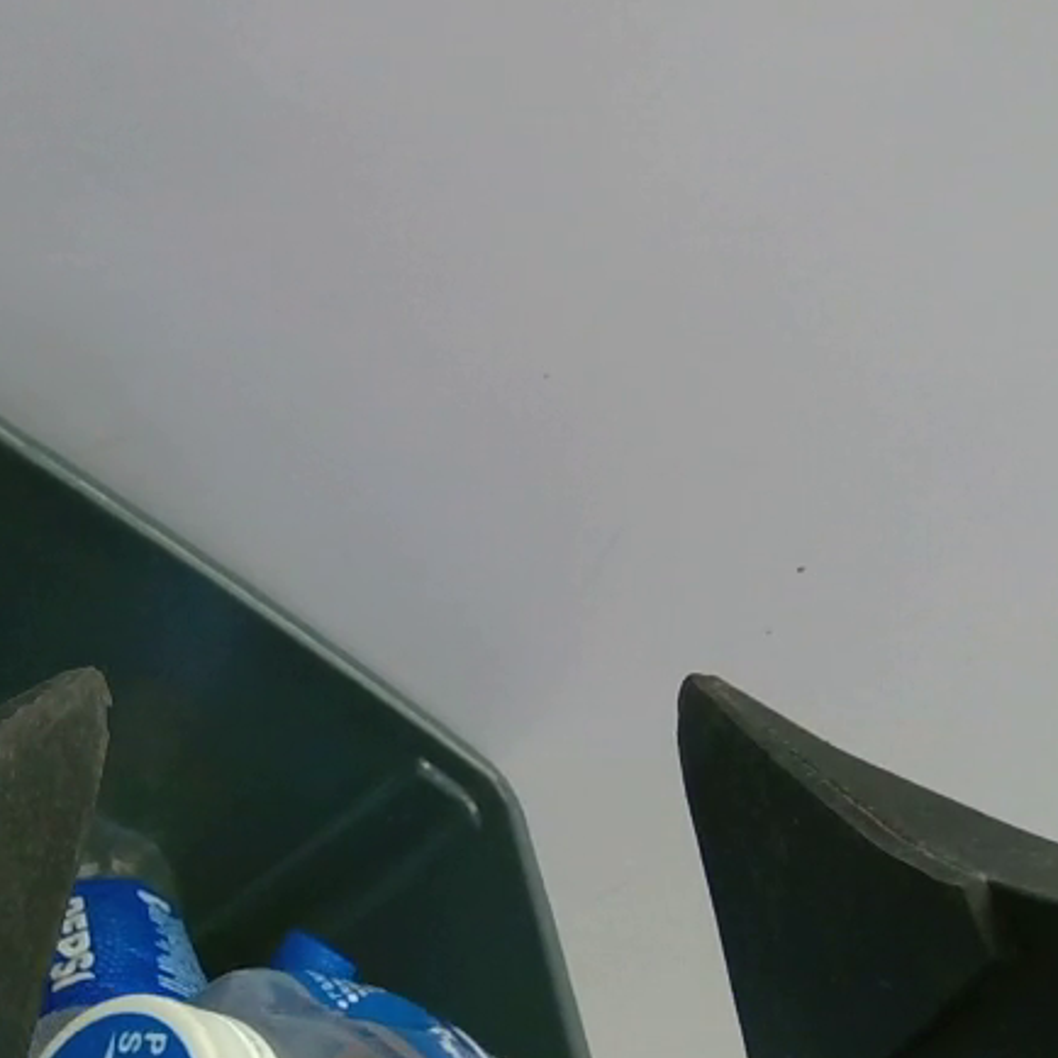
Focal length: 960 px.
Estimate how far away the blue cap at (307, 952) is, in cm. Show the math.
Actual span ≈ 2.7 cm
Edges: (278, 949), (348, 958)
Span in pixels = √((348 − 278)² + (958 − 949)²) = 71 px
Depth = focal length × actual span / span in pixels = 960 × 2.7 / 71 = 36.5 cm
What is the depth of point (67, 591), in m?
0.331
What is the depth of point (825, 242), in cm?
31.3
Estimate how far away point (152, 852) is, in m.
0.388
